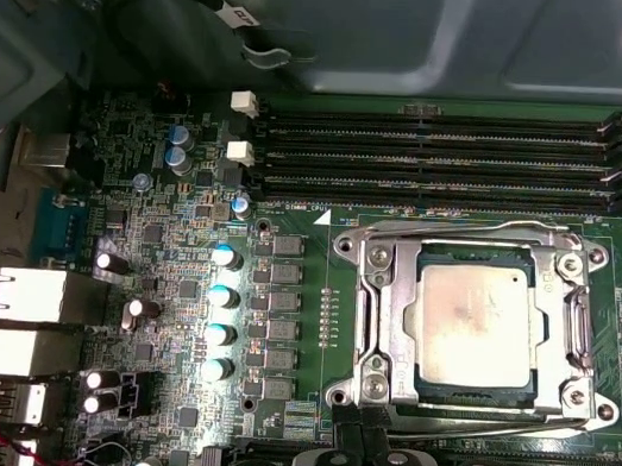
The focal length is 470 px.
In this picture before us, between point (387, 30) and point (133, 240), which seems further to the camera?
point (133, 240)

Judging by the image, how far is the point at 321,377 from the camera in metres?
0.169

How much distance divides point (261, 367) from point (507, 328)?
3.49 inches

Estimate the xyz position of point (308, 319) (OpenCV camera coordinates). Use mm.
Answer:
(-1, 32, 174)

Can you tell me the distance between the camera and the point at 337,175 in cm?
18.4

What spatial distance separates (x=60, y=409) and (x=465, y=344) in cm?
14.5

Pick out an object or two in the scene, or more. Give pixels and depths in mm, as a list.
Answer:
- cpu cover (385, 310): 167 mm

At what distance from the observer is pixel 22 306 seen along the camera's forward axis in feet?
0.499

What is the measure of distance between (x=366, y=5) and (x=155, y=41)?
0.245 feet

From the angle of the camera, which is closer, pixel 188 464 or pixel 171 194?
pixel 188 464

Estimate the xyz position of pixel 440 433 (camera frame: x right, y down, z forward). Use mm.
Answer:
(45, 70, 160)

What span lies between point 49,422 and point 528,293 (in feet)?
0.570

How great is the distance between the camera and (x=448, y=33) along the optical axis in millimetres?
157

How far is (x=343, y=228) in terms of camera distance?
18.1cm

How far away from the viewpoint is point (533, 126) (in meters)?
0.182

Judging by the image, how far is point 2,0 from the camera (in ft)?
0.400

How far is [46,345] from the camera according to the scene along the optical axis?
157 millimetres
